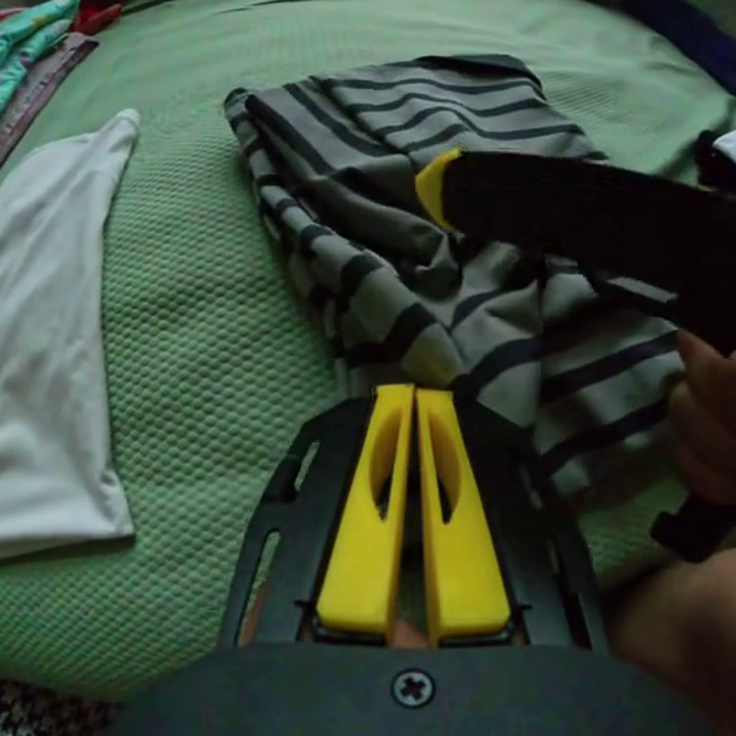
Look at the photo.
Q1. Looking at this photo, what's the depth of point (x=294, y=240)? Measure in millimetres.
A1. roughly 183 mm

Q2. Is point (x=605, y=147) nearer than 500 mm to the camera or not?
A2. yes

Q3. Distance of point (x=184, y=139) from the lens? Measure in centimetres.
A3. roughly 24.4 cm

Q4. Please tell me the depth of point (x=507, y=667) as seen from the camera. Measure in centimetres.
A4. roughly 4.1 cm

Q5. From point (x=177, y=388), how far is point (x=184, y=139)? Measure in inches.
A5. roughly 8.1 in

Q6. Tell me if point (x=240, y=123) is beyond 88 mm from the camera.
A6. yes

